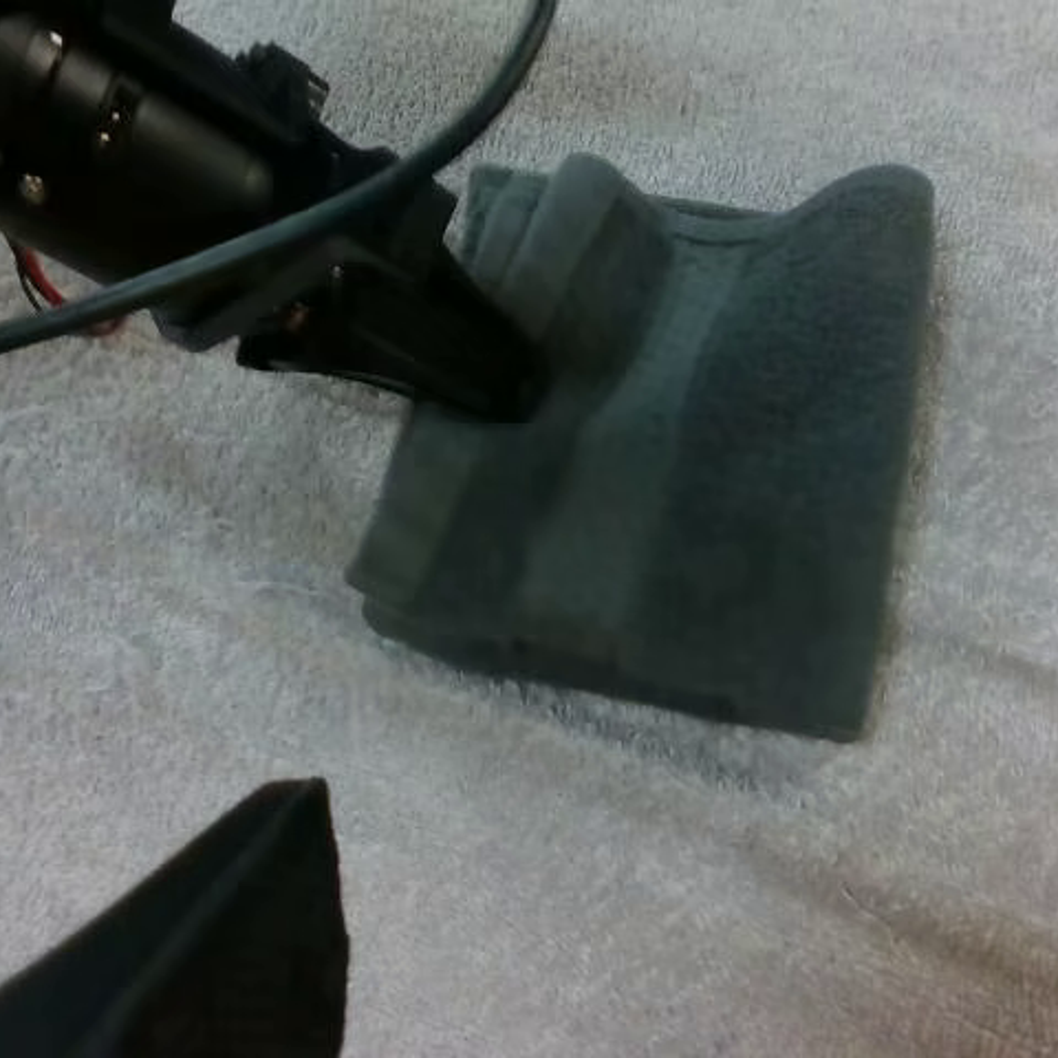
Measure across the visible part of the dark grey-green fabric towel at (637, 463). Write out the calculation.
Actual size ≈ 14.9 cm
Opposite edges: (601, 691), (680, 201)
Size in the image = sqrt((680 - 601)^2 + (691 - 201)^2) = 496 px
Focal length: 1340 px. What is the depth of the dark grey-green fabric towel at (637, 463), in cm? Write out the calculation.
Distance = focal length * actual size / size in the image = 1340 * 14.9 / 496 = 40.3 cm
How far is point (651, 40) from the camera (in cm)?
42.6
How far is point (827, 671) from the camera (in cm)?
35.9
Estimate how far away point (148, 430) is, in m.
0.41
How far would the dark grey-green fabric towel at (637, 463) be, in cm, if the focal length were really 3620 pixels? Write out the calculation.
Distance = focal length * actual size / size in the image = 3620 * 14.9 / 496 = 108.7 cm
